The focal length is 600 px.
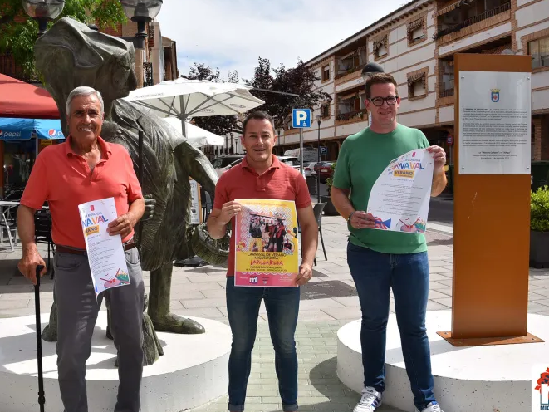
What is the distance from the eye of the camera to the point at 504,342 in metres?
3.97

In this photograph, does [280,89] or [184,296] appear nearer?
[184,296]

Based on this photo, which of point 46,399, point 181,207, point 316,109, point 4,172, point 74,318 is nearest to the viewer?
point 74,318

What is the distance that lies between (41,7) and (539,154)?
21378 millimetres

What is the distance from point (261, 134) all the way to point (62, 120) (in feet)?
3.92

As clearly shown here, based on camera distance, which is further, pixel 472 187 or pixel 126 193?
pixel 472 187

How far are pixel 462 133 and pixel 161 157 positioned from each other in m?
1.98

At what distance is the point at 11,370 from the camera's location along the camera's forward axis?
11.3ft

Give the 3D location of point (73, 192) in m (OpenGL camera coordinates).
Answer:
(-0.92, 0.06, -2.74)

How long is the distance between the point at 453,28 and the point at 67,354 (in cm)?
2822

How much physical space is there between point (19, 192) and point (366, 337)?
11055mm

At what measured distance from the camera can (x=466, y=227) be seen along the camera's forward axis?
13.3 ft

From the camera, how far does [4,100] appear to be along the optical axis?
6.15m

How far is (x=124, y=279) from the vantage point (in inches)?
111

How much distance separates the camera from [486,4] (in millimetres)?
26167

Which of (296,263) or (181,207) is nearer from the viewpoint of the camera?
(296,263)

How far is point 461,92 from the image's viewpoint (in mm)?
3933

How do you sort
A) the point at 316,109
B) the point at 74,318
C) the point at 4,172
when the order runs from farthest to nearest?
the point at 316,109 → the point at 4,172 → the point at 74,318

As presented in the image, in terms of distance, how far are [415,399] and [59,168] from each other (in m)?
2.19

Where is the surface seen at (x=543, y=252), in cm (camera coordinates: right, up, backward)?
(364, -63, -800)

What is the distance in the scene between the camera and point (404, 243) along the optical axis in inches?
124

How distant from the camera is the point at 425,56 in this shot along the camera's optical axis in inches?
1182

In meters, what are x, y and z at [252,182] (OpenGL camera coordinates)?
(-0.11, 0.12, -2.95)
